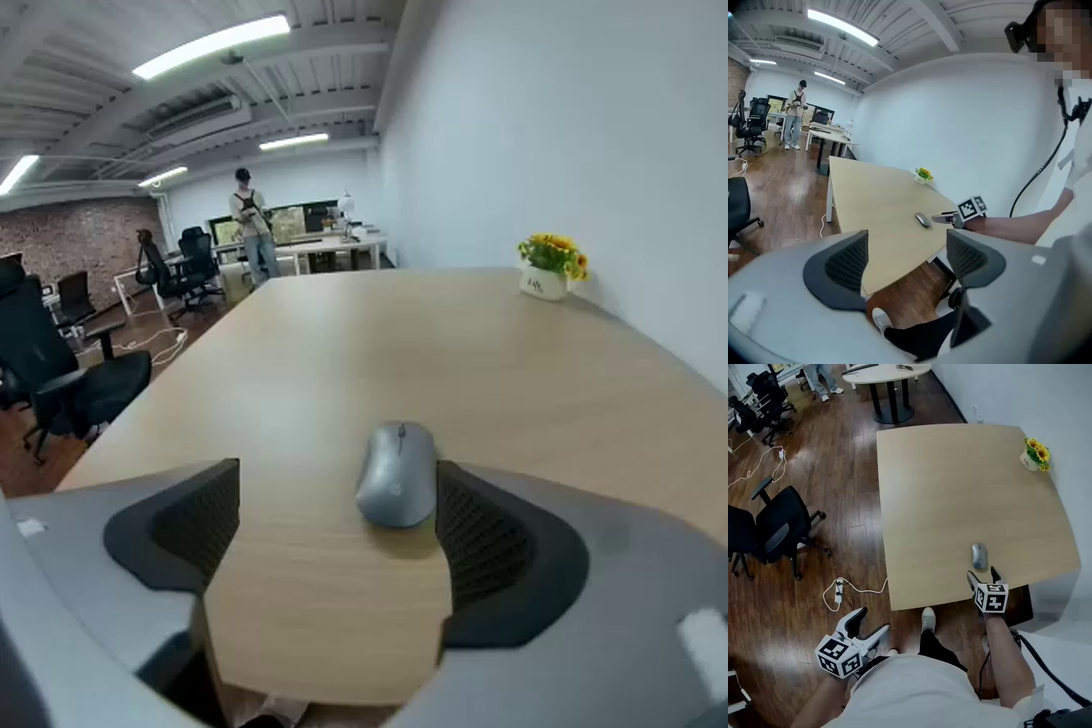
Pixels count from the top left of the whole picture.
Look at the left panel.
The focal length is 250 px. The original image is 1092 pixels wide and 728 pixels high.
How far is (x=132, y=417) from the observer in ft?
0.909

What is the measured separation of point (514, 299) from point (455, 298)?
15.9cm

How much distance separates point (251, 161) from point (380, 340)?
20.834 feet

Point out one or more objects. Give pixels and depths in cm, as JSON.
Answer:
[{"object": "mouse", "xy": [399, 472], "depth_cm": 18.6}]

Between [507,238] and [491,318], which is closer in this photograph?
[491,318]

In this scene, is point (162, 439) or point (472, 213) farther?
point (472, 213)

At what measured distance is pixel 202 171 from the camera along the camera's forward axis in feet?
13.189

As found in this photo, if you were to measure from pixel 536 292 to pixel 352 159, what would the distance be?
6.178 metres

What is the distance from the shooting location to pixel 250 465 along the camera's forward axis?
0.756ft

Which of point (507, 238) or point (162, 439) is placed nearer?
point (162, 439)

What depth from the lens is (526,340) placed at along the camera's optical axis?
41.2cm

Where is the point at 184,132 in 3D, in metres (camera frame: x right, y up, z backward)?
(-2.821, 3.683, -2.422)

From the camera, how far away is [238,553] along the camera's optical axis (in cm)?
15.9

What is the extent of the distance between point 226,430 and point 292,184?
6370mm

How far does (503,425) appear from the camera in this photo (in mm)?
259

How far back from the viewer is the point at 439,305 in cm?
57.4

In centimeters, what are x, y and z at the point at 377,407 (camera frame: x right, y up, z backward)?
(1.7, -5.3, -29.9)

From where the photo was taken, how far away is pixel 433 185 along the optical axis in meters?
1.744
